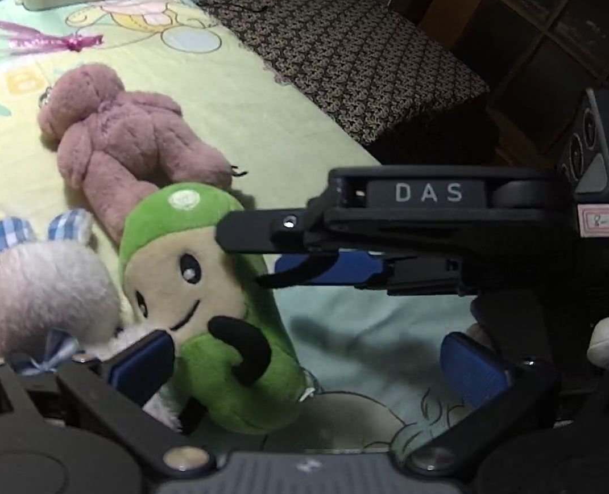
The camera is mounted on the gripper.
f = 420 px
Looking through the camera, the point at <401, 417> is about 0.244 metres away.
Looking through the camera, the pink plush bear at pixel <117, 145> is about 0.247 metres away.
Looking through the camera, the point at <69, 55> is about 0.332 metres away.
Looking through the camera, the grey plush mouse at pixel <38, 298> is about 0.151 metres away.
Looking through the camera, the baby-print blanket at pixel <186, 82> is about 0.359 metres away.
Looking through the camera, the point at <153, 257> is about 0.172 metres away.
